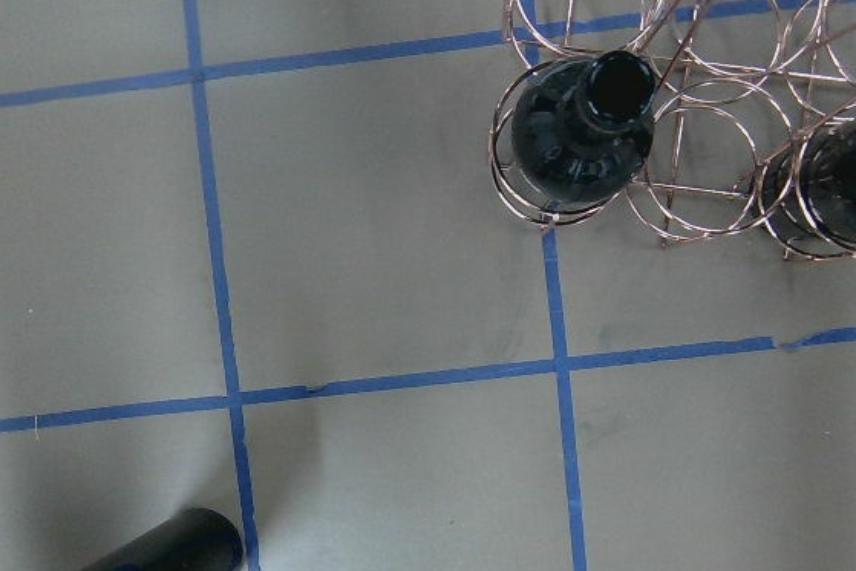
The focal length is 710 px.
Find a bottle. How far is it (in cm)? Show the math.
Pixel: (561, 149)
Opposite edges: (512, 127), (653, 127)
Size in pixels = 653 - 512 = 141 px
Real size: about 6.8 cm
Depth = focal length * real size / size in pixels = 710 * 6.8 / 141 = 34.2 cm
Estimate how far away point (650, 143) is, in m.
0.35
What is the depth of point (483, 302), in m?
0.52
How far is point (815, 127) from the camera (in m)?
0.40
